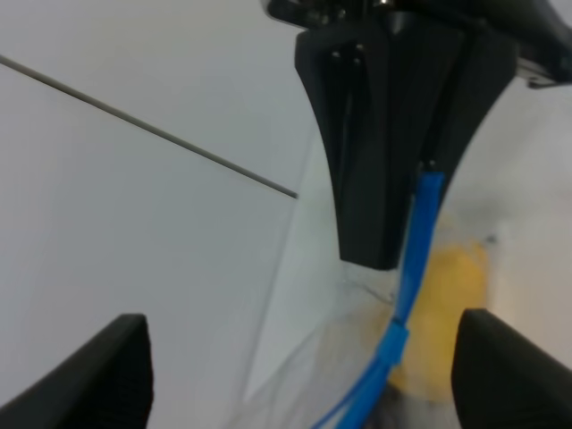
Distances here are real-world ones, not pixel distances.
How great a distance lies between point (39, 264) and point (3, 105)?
11.5 centimetres

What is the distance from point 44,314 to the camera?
0.387 m

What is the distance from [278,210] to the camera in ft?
1.649

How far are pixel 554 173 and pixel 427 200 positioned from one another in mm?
241

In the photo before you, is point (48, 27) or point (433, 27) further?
point (48, 27)

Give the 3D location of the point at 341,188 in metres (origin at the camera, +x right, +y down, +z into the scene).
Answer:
(0.016, -0.010, 0.173)

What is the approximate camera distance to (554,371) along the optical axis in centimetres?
9.3

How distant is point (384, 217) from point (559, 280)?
0.770 ft

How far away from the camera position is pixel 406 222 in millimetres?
165

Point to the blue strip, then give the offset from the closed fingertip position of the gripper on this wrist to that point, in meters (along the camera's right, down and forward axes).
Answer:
[416,242], offset (0.035, -0.023, 0.041)

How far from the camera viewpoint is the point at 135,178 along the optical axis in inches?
16.96

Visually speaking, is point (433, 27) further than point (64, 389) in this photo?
Yes

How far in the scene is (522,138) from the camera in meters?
0.382

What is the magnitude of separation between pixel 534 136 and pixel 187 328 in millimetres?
299

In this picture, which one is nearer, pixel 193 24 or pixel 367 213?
pixel 367 213

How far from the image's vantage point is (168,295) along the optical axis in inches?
17.23

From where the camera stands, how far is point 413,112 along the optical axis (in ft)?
0.508

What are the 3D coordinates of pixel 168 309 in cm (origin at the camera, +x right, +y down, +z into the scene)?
(-9.8, 7.4, 43.7)
